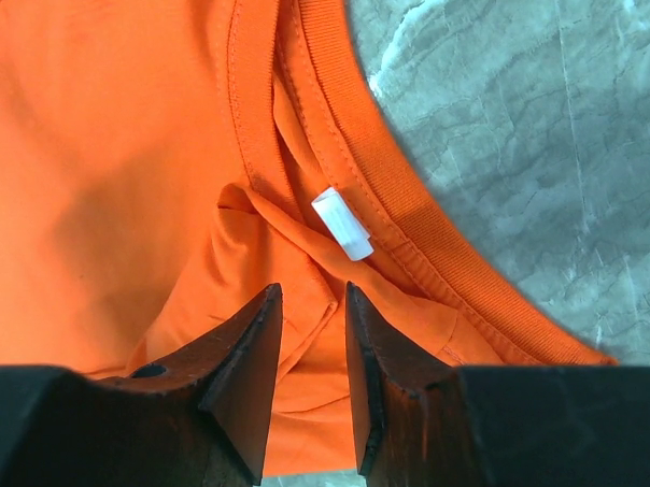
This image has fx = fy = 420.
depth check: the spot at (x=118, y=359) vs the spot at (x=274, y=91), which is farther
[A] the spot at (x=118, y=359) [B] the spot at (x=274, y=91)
A
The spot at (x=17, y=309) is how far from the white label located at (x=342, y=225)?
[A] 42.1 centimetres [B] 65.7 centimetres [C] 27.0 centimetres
C
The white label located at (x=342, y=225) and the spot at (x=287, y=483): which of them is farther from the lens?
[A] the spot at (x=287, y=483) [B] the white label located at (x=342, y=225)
A
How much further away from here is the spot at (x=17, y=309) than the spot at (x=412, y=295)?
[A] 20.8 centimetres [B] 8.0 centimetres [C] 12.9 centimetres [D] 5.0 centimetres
C
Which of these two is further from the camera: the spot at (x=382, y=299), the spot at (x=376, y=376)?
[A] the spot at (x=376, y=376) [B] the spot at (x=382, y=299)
B
